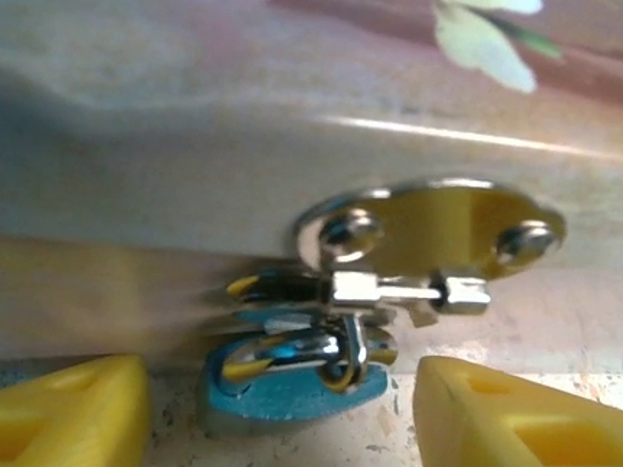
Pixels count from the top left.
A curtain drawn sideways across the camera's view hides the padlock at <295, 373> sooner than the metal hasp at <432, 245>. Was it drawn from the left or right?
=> left
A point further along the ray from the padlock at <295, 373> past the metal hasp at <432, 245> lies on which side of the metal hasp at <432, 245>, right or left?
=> right
